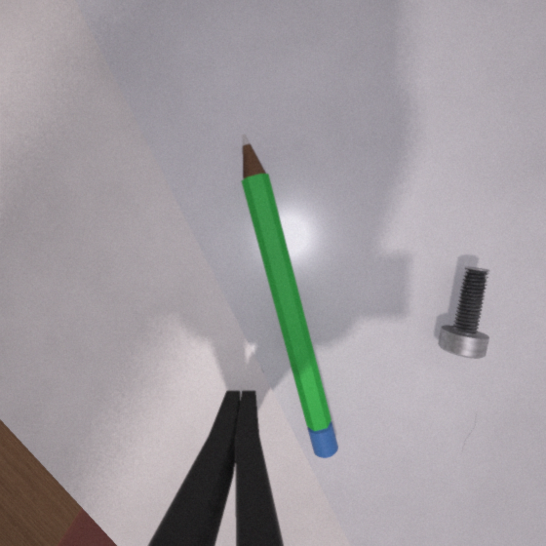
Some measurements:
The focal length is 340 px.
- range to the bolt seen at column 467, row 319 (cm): 11.7
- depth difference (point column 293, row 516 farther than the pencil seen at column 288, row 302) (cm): 2.4
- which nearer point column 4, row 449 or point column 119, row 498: point column 119, row 498
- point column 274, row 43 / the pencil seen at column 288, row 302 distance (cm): 8.7
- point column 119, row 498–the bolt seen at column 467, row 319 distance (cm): 15.1
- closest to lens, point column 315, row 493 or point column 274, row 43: point column 274, row 43
